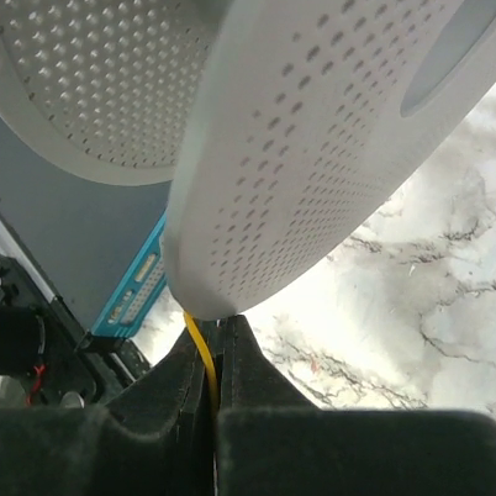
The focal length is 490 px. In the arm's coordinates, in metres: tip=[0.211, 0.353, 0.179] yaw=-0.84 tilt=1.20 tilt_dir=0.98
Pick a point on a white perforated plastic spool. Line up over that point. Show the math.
White perforated plastic spool: pixel (343, 69)
Where the gripper would land: (381, 356)
Gap right in the picture ≈ 0.067 m (measured in the arm's xy plane; from this camera angle, the point appears left of the landing spot)
Gap up in the picture ≈ 0.025 m
Picture right, in the arm's axes = (cos(yaw), sin(yaw)) = (cos(-0.84), sin(-0.84)) = (0.667, -0.745)
Picture up, in the arm's axes = (-sin(yaw), cos(yaw)) = (0.745, 0.667)
Move = gap right × picture right + gap up × picture up = 0.067 × (0.667, -0.745) + 0.025 × (0.745, 0.667) = (0.063, -0.033) m
New position = tip + move = (0.211, 0.353) + (0.063, -0.033) = (0.274, 0.320) m
Length of the move = √(0.063² + (-0.033)²) = 0.071 m
Lined up to begin with (within 0.02 m)? 0.071 ≥ 0.02, so no
